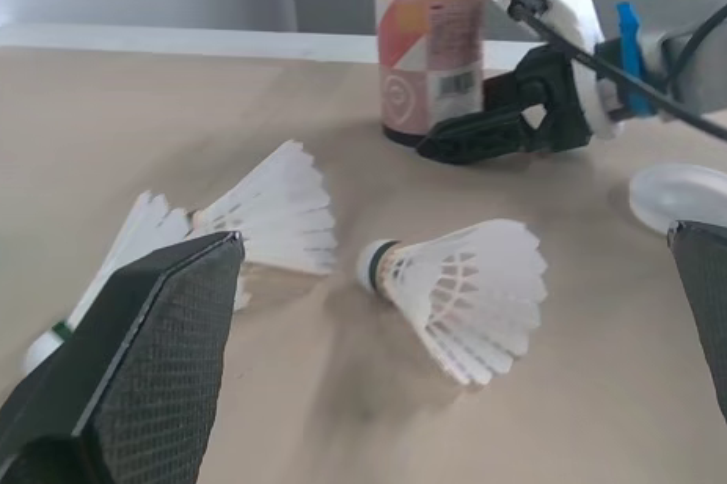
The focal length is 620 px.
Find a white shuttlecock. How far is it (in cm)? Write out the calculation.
Location: (468, 286)
Edges: (416, 329), (523, 225)
Size in pixels = sqrt((523 - 416)^2 + (329 - 225)^2) = 149 px
True size: about 6.1 cm
Distance from the camera = focal length * true size / size in pixels = 620 * 6.1 / 149 = 25.4 cm
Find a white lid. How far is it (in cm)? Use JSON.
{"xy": [674, 192], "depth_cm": 36.1}
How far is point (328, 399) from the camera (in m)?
0.24
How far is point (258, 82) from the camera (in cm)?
52.6
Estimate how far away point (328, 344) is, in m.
0.27
